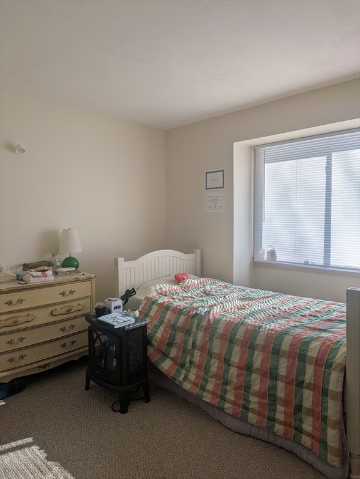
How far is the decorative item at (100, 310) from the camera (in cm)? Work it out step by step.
Edges: (99, 301), (99, 317)
Physical size: about 12.6 cm
Size in pixels = 317 - 301 = 16 px
Focal length: about 330 px
Distance from the camera = focal length * physical size / size in pixels = 330 * 12.6 / 16 = 259.9 cm
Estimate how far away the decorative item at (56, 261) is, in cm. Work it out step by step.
Edges: (52, 252), (56, 272)
Physical size: about 17.7 cm
Size in pixels = sqrt((56 - 52)^2 + (272 - 252)^2) = 20 px
Distance from the camera = focal length * physical size / size in pixels = 330 * 17.7 / 20 = 292.1 cm
